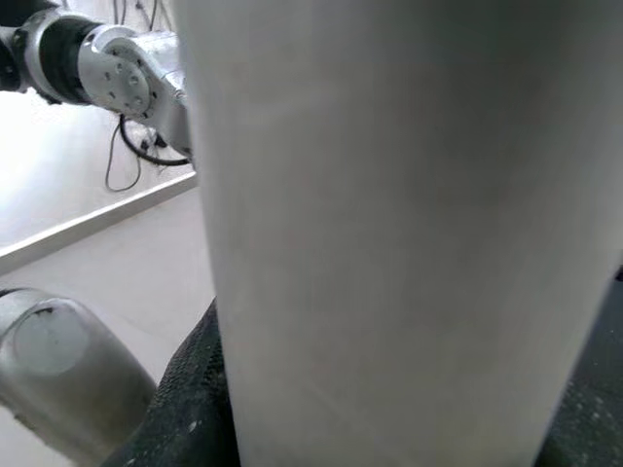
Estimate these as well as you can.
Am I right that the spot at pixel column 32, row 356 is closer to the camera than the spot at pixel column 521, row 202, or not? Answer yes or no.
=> no
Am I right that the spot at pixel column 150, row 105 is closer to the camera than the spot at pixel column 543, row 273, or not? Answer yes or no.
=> no
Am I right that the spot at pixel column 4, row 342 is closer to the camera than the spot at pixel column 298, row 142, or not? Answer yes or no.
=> no
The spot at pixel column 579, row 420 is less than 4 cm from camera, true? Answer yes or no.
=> no
